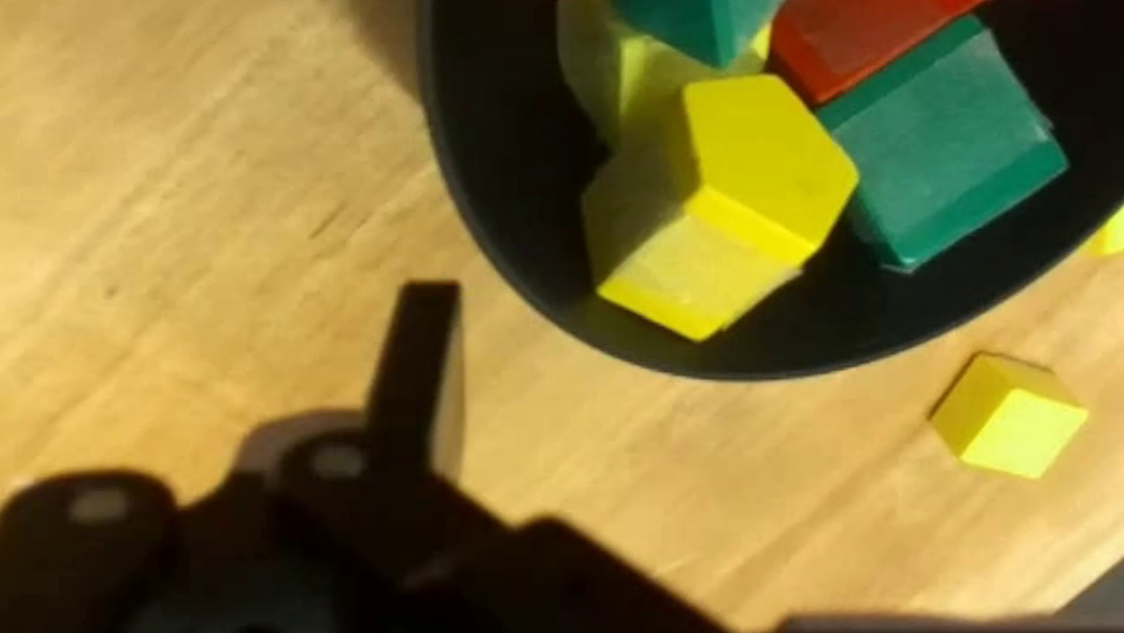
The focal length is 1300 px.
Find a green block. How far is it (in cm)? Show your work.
Position in the image: (936, 128)
Edges: (884, 69), (982, 225)
Span in the image = √((982 - 884)² + (225 - 69)²) = 184 px
Real span ≈ 3.7 cm
Distance = focal length × real span / span in the image = 1300 × 3.7 / 184 = 26.1 cm
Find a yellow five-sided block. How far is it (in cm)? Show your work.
Position in the image: (724, 185)
Edges: (609, 300), (811, 111)
Span in the image = √((811 - 609)² + (300 - 111)²) = 277 px
Real span ≈ 5.3 cm
Distance = focal length × real span / span in the image = 1300 × 5.3 / 277 = 24.9 cm
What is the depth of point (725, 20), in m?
0.226
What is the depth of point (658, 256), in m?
0.243
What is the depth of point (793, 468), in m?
0.388
